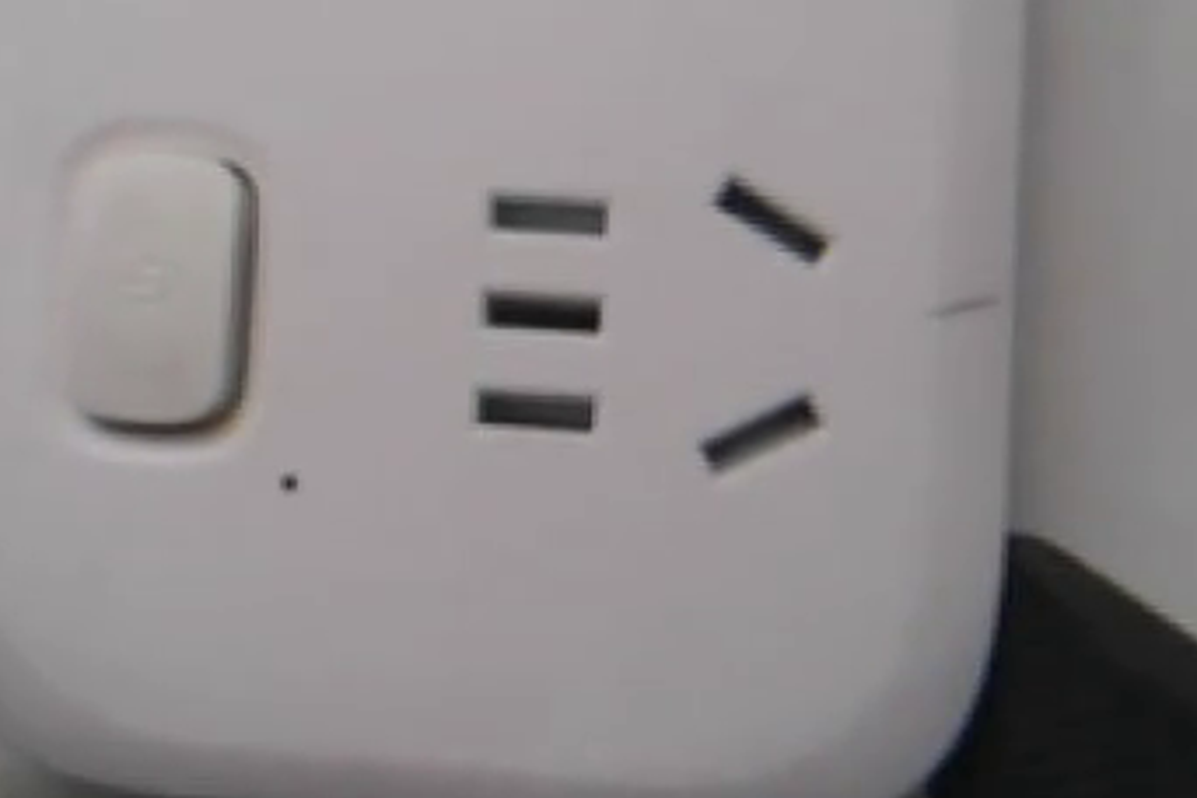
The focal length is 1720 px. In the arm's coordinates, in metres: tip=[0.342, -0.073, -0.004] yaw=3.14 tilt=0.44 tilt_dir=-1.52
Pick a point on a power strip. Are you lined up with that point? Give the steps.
Power strip: pixel (467, 372)
Going straight down, the gripper lands at: (458, 734)
Offset right in the picture ≈ 0.001 m
Offset up in the picture ≈ 0.025 m
Picture right, in the arm's axes = (cos(yaw), sin(yaw)) = (cos(3.14), sin(3.14)) = (-1.000, 0.002)
Picture up, in the arm's axes = (-sin(yaw), cos(yaw)) = (-0.002, -1.000)
Move = offset right · picture right + offset up · picture up = 0.001 · (-1.000, 0.002) + 0.025 · (-0.002, -1.000) = (-0.001, -0.025) m
New position = tip + move = (0.342, -0.073) + (-0.001, -0.025) = (0.341, -0.098) m
Length of the move = √((-0.001)² + (-0.025)²) = 0.025 m
Lined up (within 0.02 m)? 0.025 ≥ 0.02, so no
